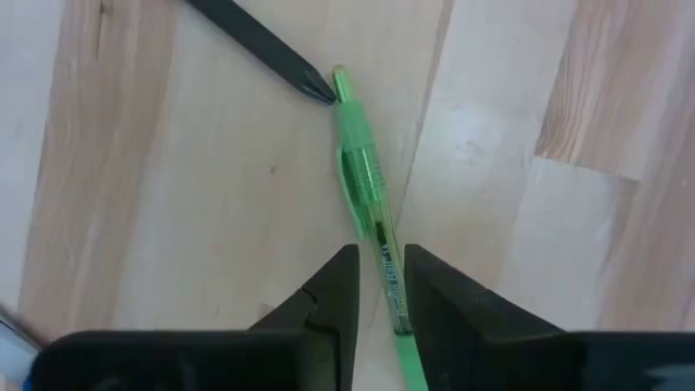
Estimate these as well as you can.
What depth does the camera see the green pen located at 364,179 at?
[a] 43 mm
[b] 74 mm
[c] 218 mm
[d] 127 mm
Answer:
[d] 127 mm
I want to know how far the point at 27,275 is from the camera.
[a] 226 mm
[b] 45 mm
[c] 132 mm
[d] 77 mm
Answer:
[c] 132 mm
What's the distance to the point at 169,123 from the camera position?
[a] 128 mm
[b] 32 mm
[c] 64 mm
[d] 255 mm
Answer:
[a] 128 mm
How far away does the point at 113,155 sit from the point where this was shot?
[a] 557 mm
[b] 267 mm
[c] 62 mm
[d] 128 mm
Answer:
[d] 128 mm
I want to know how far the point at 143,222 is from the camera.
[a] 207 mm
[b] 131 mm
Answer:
[b] 131 mm
